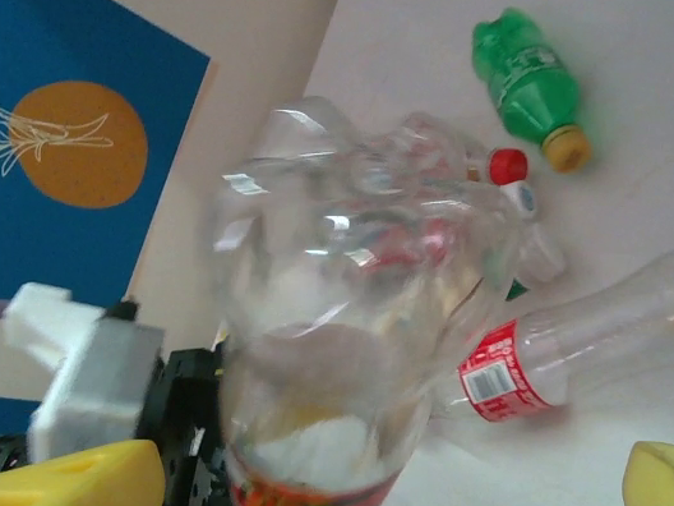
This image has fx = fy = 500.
Input: Gripper fingertips to the big red label, straight line: at most 10 centimeters?
Output: no
Input: Can you tell me whether moving the gripper 80 centimeters forward would leave its fingertips short of the green bottle?
Output: no
Input: Using the green bottle as the anchor, which vertical direction in the image is the big red label? Answer up or down.
Output: down
Input: To narrow the gripper's gap from the green bottle, is a move to the left or to the right needed?
Output: right
